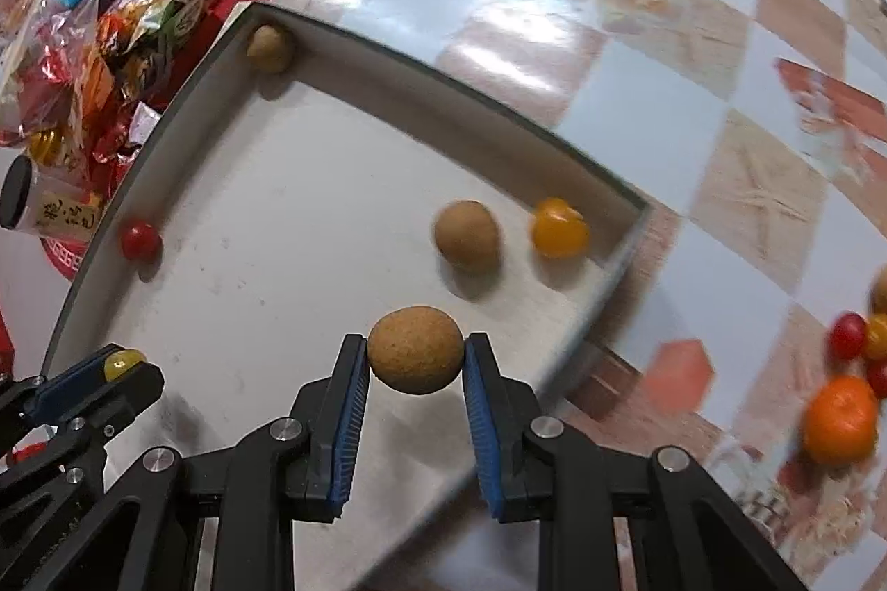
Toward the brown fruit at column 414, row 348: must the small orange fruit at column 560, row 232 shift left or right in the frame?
Left.
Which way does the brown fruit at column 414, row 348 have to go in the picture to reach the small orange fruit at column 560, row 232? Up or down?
Up.
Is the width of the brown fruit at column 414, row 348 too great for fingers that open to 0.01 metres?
Yep.
